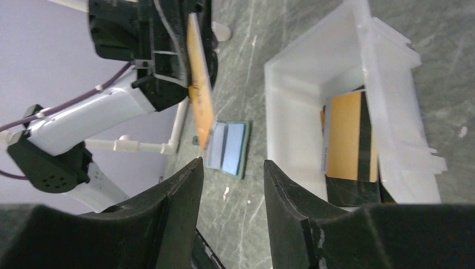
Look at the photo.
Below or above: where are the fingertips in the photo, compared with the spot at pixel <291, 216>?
Above.
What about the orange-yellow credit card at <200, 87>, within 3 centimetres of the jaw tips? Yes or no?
No.
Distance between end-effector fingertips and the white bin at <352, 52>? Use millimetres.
171 millimetres.
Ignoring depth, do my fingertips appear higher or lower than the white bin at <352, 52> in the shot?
Lower.
